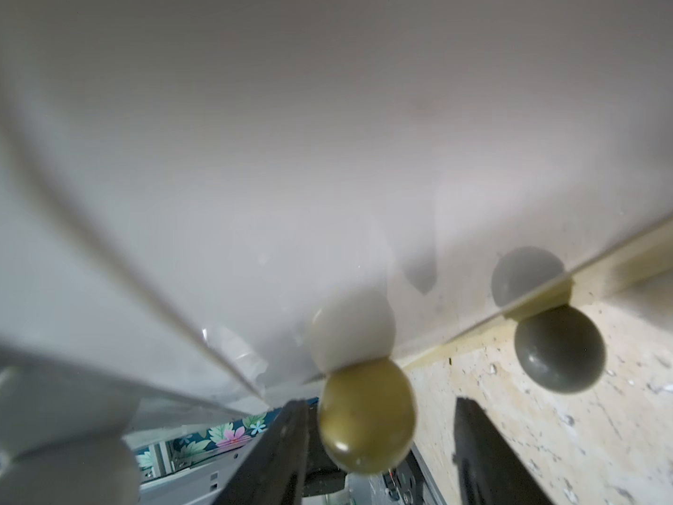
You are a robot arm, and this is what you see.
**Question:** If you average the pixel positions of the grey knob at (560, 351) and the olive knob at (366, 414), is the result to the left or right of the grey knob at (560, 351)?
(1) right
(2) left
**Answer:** 2

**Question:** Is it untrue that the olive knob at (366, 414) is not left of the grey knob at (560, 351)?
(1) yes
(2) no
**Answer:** 1

